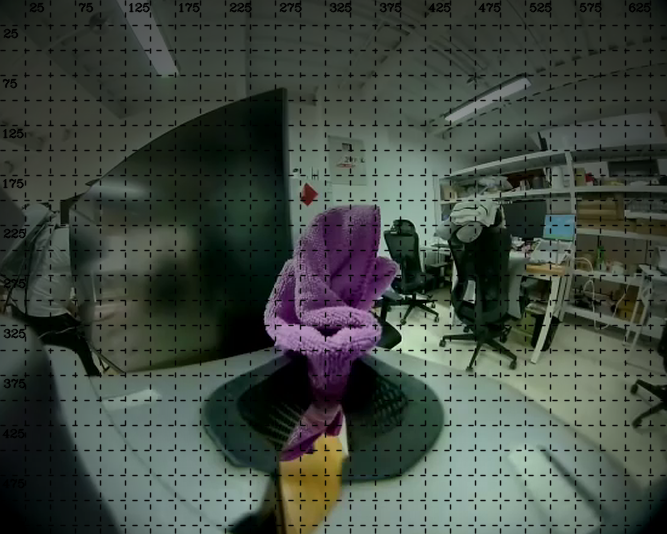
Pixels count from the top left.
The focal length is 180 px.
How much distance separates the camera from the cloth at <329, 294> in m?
Roughly 0.10 m.
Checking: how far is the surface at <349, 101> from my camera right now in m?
Close to 1.65 m.
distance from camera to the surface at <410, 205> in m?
2.32 m.
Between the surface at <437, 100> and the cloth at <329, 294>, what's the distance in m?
Estimated: 3.06 m.
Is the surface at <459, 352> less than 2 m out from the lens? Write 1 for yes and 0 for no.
1
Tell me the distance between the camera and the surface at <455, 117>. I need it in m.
The depth is 1.49 m.
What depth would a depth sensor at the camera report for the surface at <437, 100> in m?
It's 1.68 m away.
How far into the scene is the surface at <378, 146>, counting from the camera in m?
1.88 m, roughly.
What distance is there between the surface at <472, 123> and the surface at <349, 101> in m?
Just about 1.98 m.
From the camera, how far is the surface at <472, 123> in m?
Roughly 1.91 m.
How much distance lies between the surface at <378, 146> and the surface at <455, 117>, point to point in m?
Around 1.01 m.
